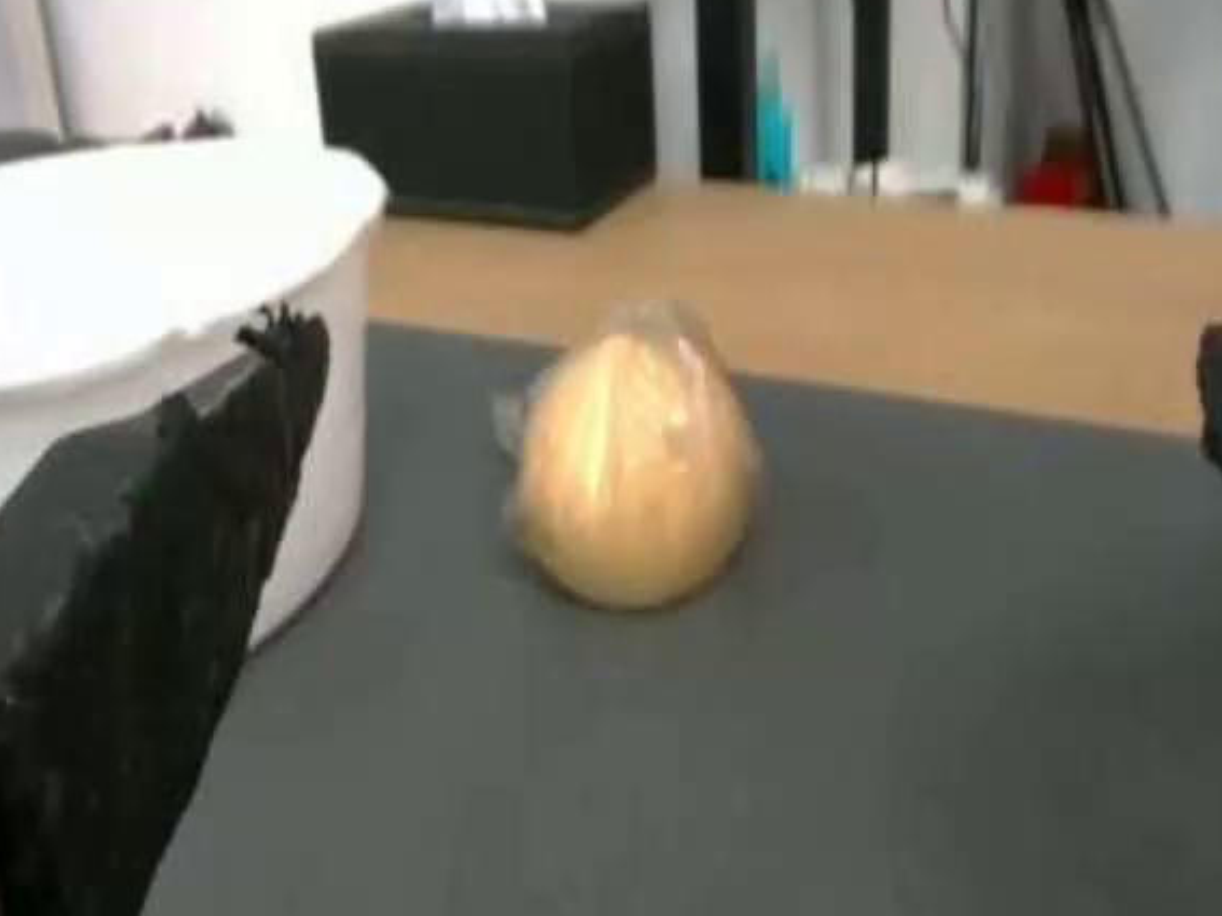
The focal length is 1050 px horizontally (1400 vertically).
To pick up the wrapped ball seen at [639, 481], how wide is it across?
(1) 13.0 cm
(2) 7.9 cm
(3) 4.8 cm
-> 2
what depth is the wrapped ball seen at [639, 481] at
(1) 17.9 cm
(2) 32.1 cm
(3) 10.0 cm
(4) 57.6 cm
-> 2
